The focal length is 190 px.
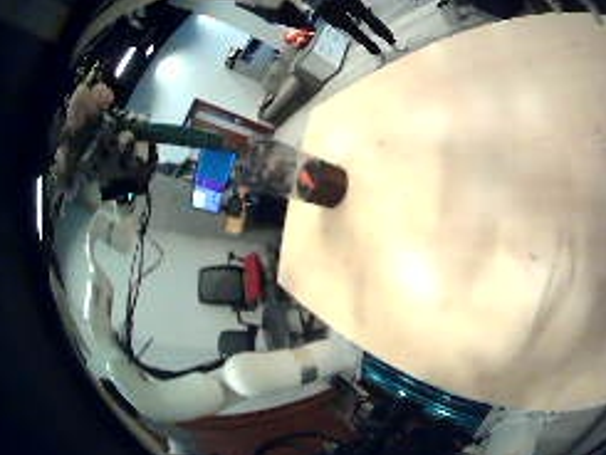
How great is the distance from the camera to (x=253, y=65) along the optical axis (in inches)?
120.86

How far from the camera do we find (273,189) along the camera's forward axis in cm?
41.8

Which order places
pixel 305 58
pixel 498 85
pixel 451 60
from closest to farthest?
pixel 498 85, pixel 451 60, pixel 305 58

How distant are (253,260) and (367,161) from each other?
5.714 ft

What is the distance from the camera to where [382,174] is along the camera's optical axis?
1.177 ft

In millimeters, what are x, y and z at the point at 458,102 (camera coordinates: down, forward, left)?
(-225, 201, -263)

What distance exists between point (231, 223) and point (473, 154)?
78.55 inches

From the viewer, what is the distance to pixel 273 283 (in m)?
2.440

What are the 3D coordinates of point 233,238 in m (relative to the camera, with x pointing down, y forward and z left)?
(0.163, 2.627, 0.949)

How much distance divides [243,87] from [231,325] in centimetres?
418.8

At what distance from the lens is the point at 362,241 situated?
0.394 metres

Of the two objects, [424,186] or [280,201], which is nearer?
[424,186]

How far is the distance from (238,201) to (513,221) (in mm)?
1450

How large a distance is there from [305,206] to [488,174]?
0.542 metres

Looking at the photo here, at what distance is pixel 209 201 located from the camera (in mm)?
1912

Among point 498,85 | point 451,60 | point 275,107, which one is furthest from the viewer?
point 275,107

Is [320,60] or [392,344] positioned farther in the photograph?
[320,60]

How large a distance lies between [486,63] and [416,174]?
0.278 metres

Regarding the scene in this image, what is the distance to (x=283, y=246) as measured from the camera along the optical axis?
76.6cm

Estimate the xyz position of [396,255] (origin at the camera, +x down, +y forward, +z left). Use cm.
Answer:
(5.7, 31.0, -16.7)

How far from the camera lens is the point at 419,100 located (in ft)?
0.916

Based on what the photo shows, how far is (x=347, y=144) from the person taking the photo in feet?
1.586

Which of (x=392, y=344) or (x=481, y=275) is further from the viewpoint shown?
(x=392, y=344)
